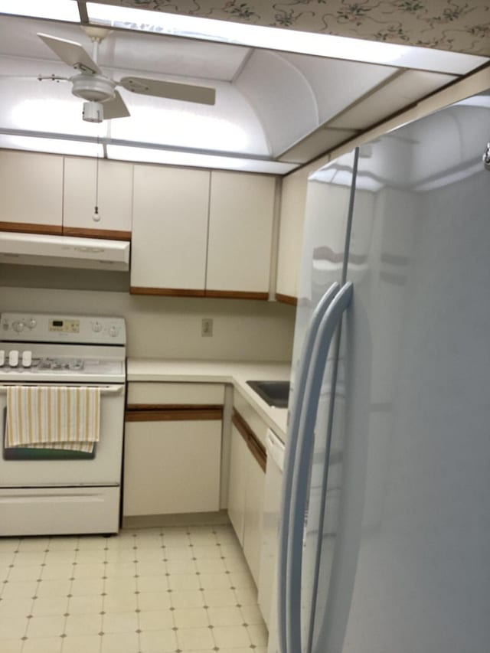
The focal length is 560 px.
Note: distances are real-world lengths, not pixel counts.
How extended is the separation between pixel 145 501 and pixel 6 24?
7.84 feet

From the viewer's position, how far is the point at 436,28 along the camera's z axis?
4.10 ft

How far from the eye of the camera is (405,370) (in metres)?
0.73

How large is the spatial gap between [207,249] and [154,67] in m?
1.08

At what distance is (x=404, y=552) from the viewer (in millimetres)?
724

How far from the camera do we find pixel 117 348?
3439 millimetres

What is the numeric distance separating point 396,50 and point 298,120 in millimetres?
1012

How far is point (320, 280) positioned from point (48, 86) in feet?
7.06

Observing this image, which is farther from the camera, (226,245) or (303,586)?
(226,245)

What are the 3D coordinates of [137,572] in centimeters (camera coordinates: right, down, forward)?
(-53, 121, 277)

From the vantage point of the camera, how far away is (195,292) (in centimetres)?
335

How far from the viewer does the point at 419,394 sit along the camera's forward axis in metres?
0.70

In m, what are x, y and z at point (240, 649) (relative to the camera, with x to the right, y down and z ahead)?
(-0.02, 1.31, 2.27)

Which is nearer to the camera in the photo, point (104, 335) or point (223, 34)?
point (223, 34)

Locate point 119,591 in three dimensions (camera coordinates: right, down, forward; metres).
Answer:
(-0.58, 1.22, 2.60)

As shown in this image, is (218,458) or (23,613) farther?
(218,458)

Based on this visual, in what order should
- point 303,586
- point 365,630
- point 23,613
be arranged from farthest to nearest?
point 23,613
point 303,586
point 365,630

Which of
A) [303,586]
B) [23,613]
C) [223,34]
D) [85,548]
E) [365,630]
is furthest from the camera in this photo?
[85,548]

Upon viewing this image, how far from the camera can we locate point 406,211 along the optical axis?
0.76 m

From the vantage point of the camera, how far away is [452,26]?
123 cm

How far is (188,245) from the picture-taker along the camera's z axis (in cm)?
330

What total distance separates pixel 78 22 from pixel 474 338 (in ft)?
4.26

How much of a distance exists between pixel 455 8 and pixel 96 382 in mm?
2391
